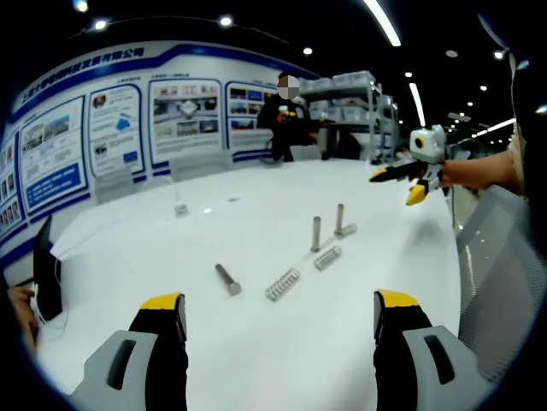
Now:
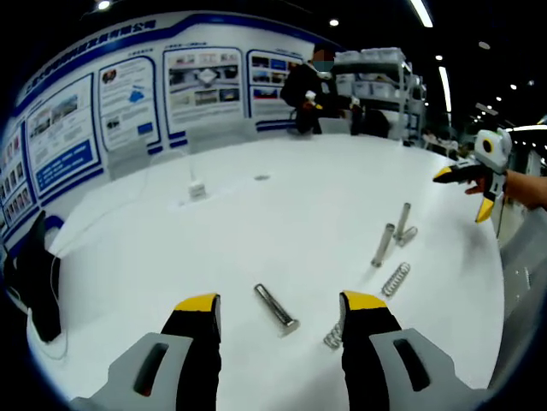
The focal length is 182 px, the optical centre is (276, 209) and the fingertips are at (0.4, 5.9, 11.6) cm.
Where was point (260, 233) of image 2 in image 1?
[228, 236]
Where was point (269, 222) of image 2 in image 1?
[236, 228]
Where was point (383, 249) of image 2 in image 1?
[316, 237]
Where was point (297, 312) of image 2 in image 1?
[244, 282]
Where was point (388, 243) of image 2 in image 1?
[319, 232]
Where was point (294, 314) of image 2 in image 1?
[243, 282]
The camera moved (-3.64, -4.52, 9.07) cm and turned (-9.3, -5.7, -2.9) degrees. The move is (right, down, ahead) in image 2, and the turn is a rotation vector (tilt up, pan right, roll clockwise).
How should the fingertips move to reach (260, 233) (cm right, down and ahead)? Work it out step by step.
Match in image 1: (228, 236)
Lens distortion: small
Without the rotation = (228, 236) rotated by (9.3, 5.7, 2.9) degrees = (247, 204)
Shift in y = 204 - 233 = -29 px
Pixels from centre = 204 - 209 = -5 px
Depth = (focal length * move down - pixels from centre * move ahead) / shift = (182 * (-4.52) - (-5) * 9.07) / (-29) = (-822.64 - (-45.35)) / (-29) = -777.29 / (-29) = 26.8 cm
Right of the camera = (x - centre x) * depth / focal length = (260 - 276) * 26.8 / 182 = -2.4 cm
Down from the camera = (y - centre y) * depth / focal length = (233 - 209) * 26.8 / 182 = 3.5 cm
From the fingertips = (right, down, depth) - fingertips = (-2.4, 3.5, 26.8) - (0.4, 5.9, 11.6) = (-2.8, -2.4, 15.2) cm
If I closed now, would that point be between the fingertips? no
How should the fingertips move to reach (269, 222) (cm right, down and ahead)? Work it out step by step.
Match in image 1: (236, 228)
Lens distortion: small
Without the rotation = (236, 228) rotated by (9.3, 5.7, 2.9) degrees = (255, 197)
Shift in y = 197 - 222 = -25 px
Pixels from centre = 197 - 209 = -12 px
Depth = (focal length * move down - pixels from centre * move ahead) / shift = (182 * (-4.52) - (-12) * 9.07) / (-25) = (-822.64 - (-108.84)) / (-25) = -713.8 / (-25) = 28.6 cm
Right of the camera = (x - centre x) * depth / focal length = (269 - 276) * 28.6 / 182 = -1.1 cm
Down from the camera = (y - centre y) * depth / focal length = (222 - 209) * 28.6 / 182 = 2.0 cm
From the fingertips = (right, down, depth) - fingertips = (-1.1, 2.0, 28.6) - (0.4, 5.9, 11.6) = (-1.5, -3.9, 17.0) cm
If I closed now, would that point be between the fingertips? no
